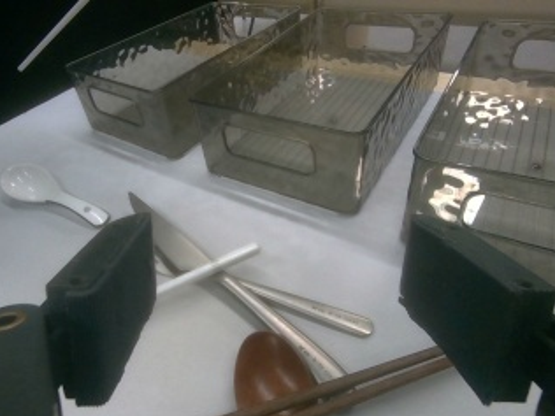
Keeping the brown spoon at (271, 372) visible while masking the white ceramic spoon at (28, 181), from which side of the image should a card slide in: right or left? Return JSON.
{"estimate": "left"}

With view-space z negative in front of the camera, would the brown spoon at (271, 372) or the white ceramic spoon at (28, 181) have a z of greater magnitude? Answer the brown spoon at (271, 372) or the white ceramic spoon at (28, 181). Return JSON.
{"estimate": "the white ceramic spoon"}

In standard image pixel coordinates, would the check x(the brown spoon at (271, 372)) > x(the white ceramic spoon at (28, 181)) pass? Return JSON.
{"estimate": "yes"}

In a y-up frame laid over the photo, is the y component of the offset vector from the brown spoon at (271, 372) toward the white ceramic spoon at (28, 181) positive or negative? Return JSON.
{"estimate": "positive"}

